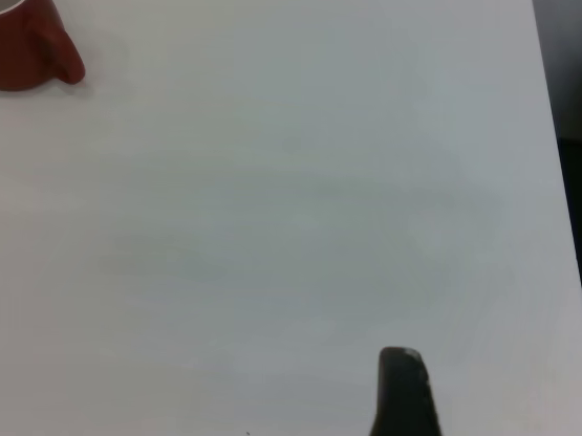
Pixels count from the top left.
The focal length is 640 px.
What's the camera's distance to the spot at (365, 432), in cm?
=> 43.9 centimetres
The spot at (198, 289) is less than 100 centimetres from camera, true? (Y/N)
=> Y
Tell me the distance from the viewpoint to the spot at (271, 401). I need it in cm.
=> 44.6 centimetres
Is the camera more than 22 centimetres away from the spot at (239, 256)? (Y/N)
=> Y
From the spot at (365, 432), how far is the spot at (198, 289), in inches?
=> 6.2 inches
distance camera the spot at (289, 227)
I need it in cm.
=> 51.1 centimetres
